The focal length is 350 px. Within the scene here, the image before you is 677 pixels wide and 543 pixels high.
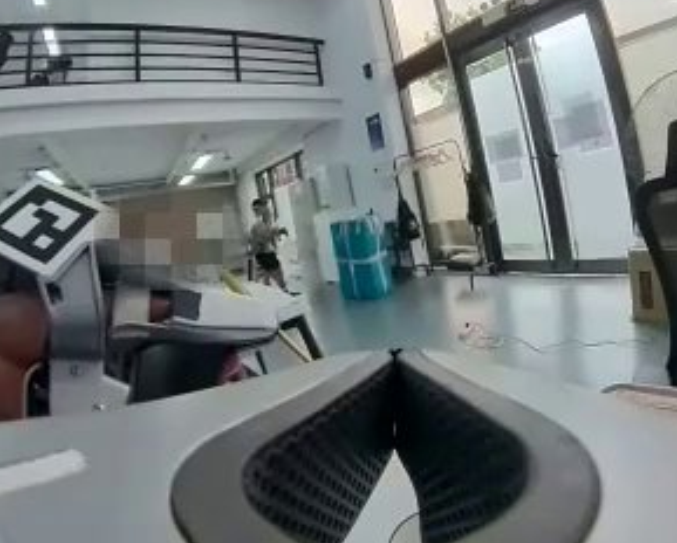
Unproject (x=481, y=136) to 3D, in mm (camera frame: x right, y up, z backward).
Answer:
(1485, 1370, -3292)

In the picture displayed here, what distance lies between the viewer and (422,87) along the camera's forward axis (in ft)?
12.220

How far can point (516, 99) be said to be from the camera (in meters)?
2.806

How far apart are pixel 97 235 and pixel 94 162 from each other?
663.6 centimetres

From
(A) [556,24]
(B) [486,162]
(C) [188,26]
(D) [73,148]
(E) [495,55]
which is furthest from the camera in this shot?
(D) [73,148]

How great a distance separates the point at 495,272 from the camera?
3628 mm

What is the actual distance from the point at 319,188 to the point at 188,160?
263.9cm

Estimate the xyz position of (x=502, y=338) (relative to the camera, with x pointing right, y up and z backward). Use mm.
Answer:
(1079, -486, -2271)

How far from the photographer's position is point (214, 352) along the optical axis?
0.772ft

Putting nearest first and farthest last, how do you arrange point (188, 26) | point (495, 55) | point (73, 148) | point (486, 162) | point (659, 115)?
point (659, 115), point (495, 55), point (486, 162), point (188, 26), point (73, 148)

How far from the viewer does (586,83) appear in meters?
2.206

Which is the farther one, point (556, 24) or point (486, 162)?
point (486, 162)

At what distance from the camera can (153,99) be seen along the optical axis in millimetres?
3595

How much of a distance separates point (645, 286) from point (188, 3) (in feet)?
18.910

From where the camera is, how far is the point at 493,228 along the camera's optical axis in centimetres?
350.3

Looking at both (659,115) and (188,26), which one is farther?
(188,26)

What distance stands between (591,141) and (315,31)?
168.78 inches

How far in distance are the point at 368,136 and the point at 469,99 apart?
1511 millimetres

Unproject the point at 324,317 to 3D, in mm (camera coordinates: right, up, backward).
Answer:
(-143, -461, -3672)

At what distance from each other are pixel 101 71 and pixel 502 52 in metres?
4.643

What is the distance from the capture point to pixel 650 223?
666 millimetres

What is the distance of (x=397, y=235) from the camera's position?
4.342 metres

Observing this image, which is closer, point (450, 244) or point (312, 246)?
point (450, 244)
